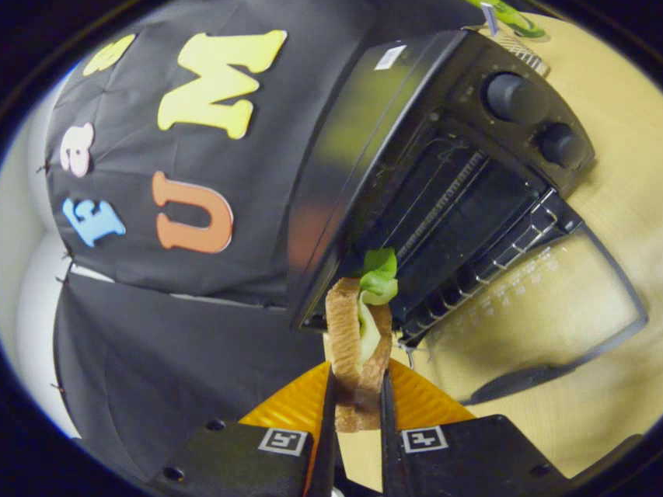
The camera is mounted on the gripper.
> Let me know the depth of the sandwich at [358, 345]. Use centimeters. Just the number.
11.6
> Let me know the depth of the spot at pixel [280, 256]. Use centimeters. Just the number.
81.0
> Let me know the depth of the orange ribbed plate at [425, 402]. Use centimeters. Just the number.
8.0
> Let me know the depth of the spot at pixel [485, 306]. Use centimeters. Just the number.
23.4
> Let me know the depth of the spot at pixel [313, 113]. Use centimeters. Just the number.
51.8
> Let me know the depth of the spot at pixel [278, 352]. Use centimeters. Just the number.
93.2
